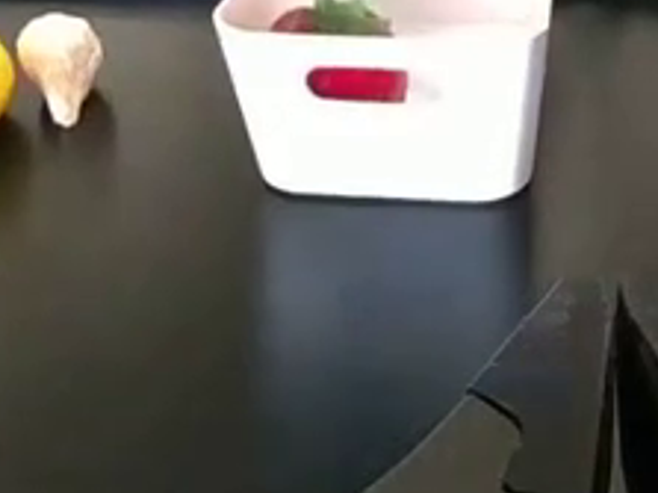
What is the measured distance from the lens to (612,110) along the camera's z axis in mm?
460

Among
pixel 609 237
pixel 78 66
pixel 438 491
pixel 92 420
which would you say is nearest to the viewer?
pixel 438 491

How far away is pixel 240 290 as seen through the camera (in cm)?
38.7

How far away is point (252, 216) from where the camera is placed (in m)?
0.423

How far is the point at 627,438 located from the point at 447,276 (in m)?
0.289

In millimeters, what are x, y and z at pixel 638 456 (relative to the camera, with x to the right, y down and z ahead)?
(28, 19, 86)

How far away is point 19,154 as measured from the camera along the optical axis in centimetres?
48.6

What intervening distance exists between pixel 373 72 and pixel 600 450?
327 mm

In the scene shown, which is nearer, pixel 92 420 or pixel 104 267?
pixel 92 420

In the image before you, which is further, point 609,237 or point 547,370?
point 609,237

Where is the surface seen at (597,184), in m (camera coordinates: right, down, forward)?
(0.120, -0.027, 0.414)

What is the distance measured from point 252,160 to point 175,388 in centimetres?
14.3

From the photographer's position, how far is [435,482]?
0.205 feet

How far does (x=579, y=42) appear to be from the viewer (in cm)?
52.2

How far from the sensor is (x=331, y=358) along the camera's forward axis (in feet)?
1.150

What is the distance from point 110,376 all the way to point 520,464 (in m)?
0.309

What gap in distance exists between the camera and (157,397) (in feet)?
1.142

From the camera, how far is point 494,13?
52.7 cm

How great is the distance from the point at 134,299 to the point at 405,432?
12.7 cm

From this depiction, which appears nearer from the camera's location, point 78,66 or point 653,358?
point 653,358

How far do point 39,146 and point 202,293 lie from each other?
0.491 feet

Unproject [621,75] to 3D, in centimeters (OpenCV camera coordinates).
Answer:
(15.6, -9.1, 49.0)

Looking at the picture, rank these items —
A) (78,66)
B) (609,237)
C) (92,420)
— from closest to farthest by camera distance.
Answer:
(92,420), (609,237), (78,66)
